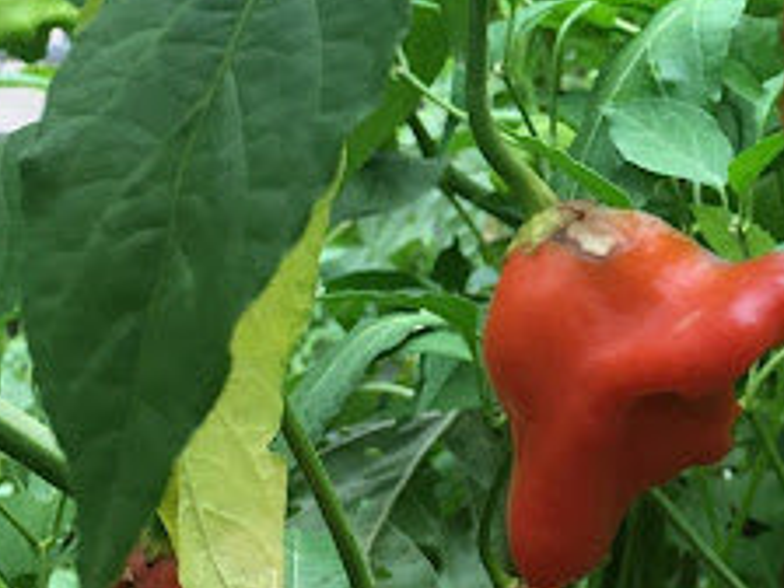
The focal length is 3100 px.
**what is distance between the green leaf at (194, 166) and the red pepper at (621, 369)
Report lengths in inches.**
4.3

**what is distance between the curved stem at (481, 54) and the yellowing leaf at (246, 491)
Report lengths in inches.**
3.2

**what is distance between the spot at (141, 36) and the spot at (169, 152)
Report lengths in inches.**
0.8

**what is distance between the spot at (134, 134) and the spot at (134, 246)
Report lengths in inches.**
0.7

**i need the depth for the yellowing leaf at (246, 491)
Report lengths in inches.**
16.8

